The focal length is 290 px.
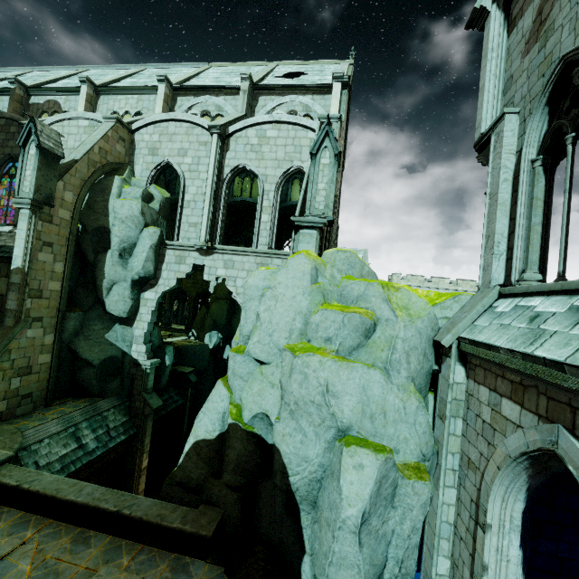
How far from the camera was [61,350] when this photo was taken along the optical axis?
45.1 ft

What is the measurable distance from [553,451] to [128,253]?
55.3 ft

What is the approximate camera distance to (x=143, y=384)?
1547cm

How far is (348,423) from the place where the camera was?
6375 millimetres

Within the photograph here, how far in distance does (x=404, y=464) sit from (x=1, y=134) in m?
27.2

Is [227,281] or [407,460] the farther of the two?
[227,281]

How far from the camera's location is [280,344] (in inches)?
337

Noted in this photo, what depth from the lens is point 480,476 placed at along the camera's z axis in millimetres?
5680

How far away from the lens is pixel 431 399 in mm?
8023

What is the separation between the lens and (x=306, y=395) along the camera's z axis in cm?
680

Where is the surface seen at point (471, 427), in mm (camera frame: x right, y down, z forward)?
(3918, 2965, 6223)

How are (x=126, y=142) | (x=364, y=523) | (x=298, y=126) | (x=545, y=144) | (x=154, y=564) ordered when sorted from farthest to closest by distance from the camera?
(x=126, y=142), (x=298, y=126), (x=154, y=564), (x=545, y=144), (x=364, y=523)

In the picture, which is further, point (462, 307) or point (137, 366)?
point (137, 366)

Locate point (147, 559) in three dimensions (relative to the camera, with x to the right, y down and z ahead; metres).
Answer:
(-3.52, 6.72, 7.20)

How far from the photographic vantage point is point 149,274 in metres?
15.2

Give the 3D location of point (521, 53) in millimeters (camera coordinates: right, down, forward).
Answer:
(5752, -5842, 7176)

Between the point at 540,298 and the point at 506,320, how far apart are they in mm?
662

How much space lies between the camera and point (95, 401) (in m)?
14.6

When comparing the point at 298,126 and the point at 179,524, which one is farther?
the point at 298,126

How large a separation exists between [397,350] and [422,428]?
1.85 meters

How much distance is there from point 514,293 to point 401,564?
6.05 meters

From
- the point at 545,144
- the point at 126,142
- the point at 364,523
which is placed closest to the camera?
the point at 364,523

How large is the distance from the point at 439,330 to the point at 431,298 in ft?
4.40
